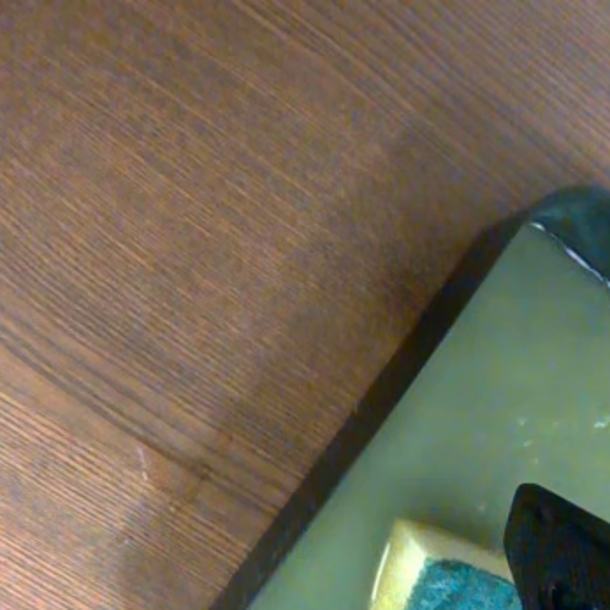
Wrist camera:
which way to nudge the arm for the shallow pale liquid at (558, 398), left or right right
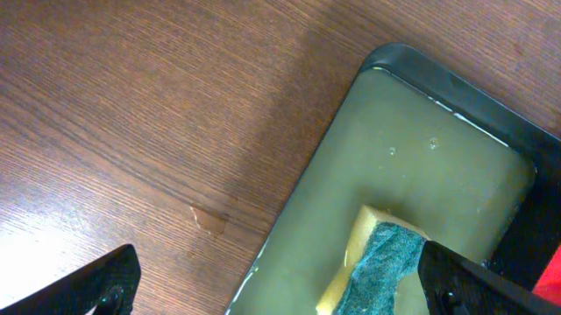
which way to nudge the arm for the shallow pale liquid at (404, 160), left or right right
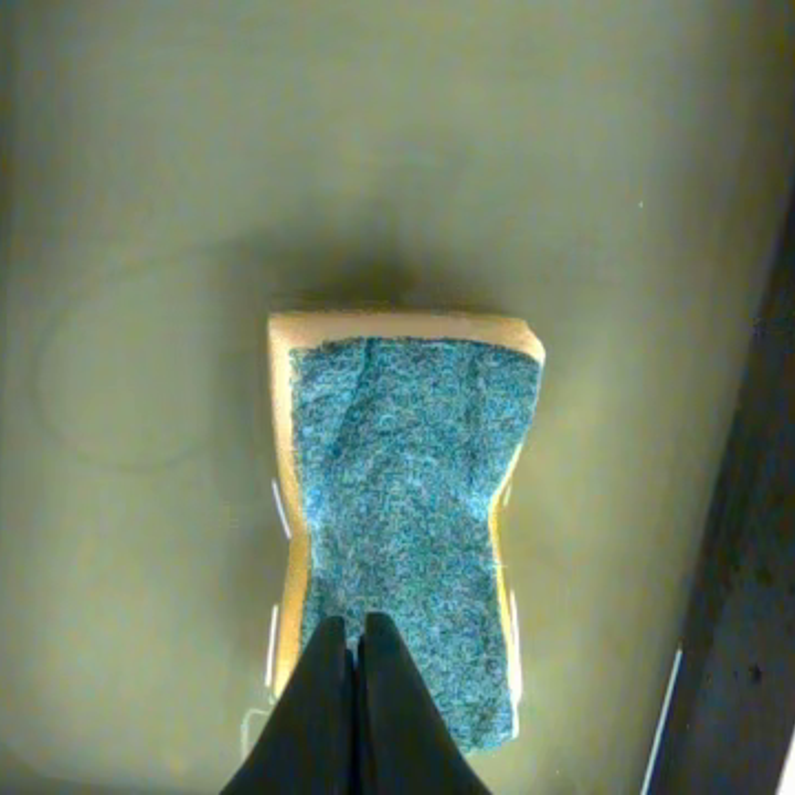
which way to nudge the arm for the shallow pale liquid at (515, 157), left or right right
